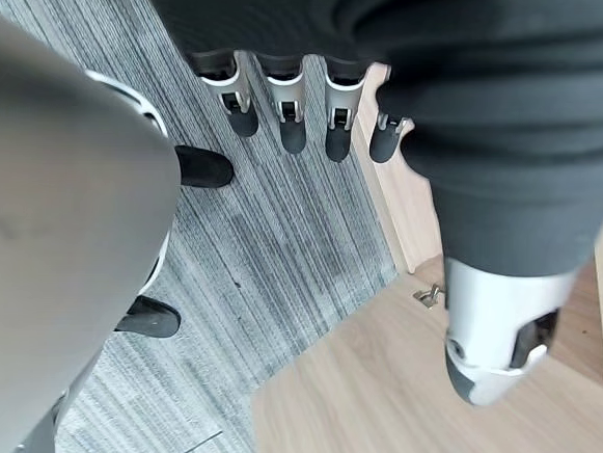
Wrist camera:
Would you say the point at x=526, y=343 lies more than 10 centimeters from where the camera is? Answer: No.
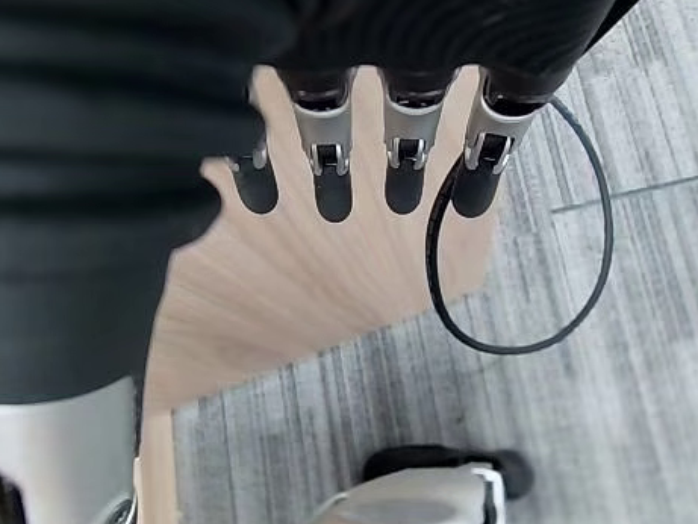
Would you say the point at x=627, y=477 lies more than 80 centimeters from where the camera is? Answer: No.
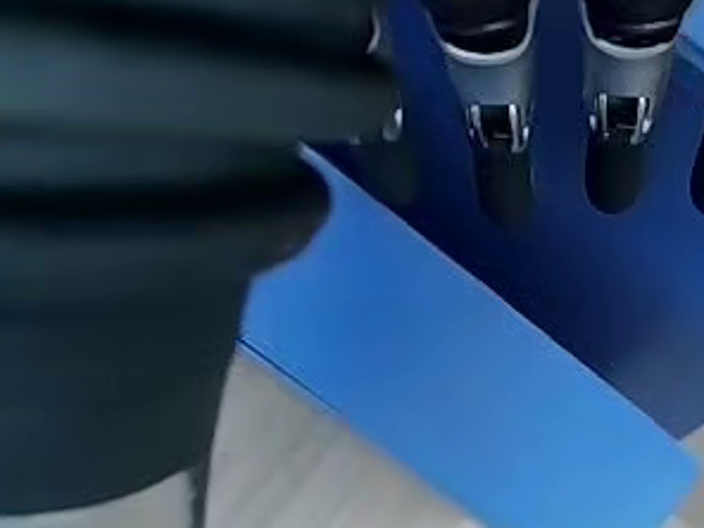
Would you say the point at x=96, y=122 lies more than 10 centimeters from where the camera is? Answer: No.
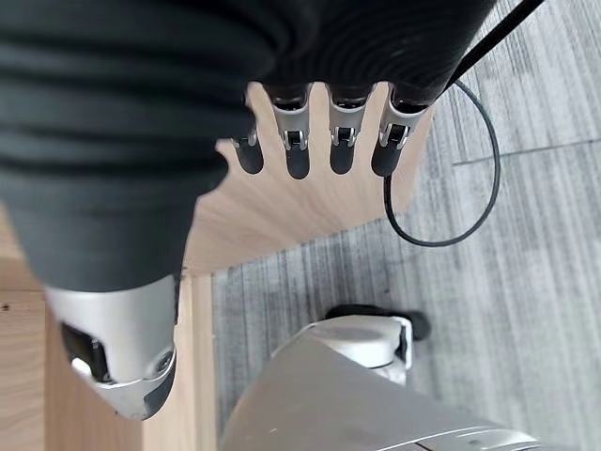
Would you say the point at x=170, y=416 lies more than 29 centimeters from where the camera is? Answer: Yes.
